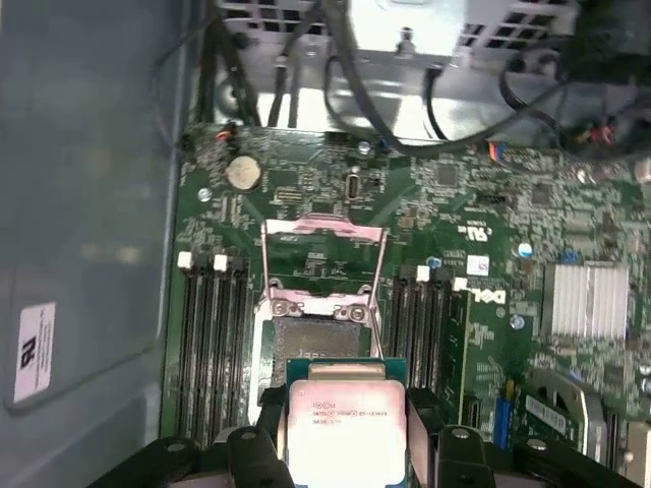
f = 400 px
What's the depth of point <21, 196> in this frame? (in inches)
roughly 4.6 in
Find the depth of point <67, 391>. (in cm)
roughly 15.4 cm
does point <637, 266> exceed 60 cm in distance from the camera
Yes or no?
no
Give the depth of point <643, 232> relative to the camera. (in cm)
roughly 24.6 cm
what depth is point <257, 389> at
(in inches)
roughly 9.5 in
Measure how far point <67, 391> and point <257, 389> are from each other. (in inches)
roughly 4.3 in
